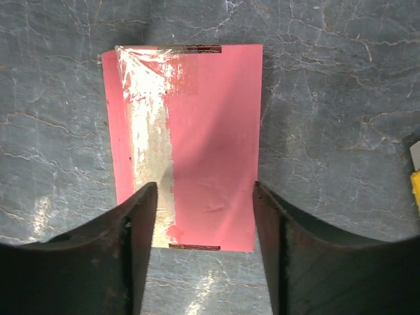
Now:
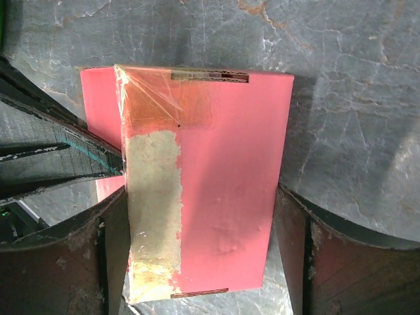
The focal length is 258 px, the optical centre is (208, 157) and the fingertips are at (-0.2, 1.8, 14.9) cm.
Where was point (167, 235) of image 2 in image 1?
[162, 189]
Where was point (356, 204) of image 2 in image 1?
[304, 148]
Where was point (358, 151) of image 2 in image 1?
[306, 103]
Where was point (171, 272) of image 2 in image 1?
[168, 222]
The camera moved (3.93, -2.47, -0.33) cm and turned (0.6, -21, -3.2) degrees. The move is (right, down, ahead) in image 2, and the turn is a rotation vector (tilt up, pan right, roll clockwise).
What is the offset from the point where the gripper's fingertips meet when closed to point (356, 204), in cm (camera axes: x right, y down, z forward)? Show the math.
Match in image 1: (304, 148)
Lens distortion: small
With the camera's turn undone = (304, 148) rotated by (-0.6, 21, 3.2) degrees = (436, 159)
Parallax in x = 436 − 356 = 80 px
Pixels from centre = 436 − 208 = 228 px
Depth = (focal length × move right − pixels from centre × move ahead) / parallax = (258 × 3.93 − 228 × (-0.33)) / 80 = (1013.94 − (-75.24)) / 80 = 1089.18 / 80 = 13.6 cm
Right of the camera = (x − centre x) × depth / focal length = (356 − 208) × 13.6 / 258 = 7.8 cm
Down from the camera = (y − centre y) × depth / focal length = (204 − 157) × 13.6 / 258 = 2.5 cm
From the fingertips = (right, down, depth) − fingertips = (7.8, 2.5, 13.6) − (-0.2, 1.8, 14.9) = (8.0, 0.7, -1.3) cm
If I closed now, would that point be between the fingertips? no
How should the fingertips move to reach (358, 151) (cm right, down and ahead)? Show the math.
Match in image 1: (306, 103)
Lens distortion: small
With the camera's turn undone = (306, 103) rotated by (-0.6, 21, 3.2) degrees = (442, 102)
Parallax in x = 442 − 358 = 84 px
Pixels from centre = 442 − 208 = 234 px
Depth = (focal length × move right − pixels from centre × move ahead) / parallax = (258 × 3.93 − 234 × (-0.33)) / 84 = (1013.94 − (-77.22)) / 84 = 1091.16 / 84 = 13.0 cm
Right of the camera = (x − centre x) × depth / focal length = (358 − 208) × 13.0 / 258 = 7.6 cm
Down from the camera = (y − centre y) × depth / focal length = (151 − 157) × 13.0 / 258 = -0.3 cm
From the fingertips = (right, down, depth) − fingertips = (7.6, -0.3, 13.0) − (-0.2, 1.8, 14.9) = (7.8, -2.1, -1.9) cm
If I closed now, would that point be between the fingertips? no
